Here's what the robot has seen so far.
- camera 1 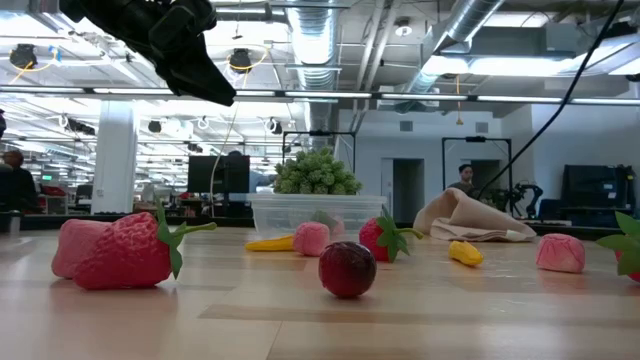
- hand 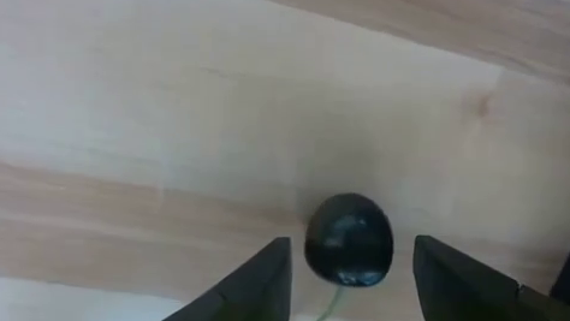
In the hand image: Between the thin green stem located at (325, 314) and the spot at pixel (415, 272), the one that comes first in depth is the spot at pixel (415, 272).
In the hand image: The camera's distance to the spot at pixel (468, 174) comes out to 114 mm.
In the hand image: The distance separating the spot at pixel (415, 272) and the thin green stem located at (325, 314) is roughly 39 mm.
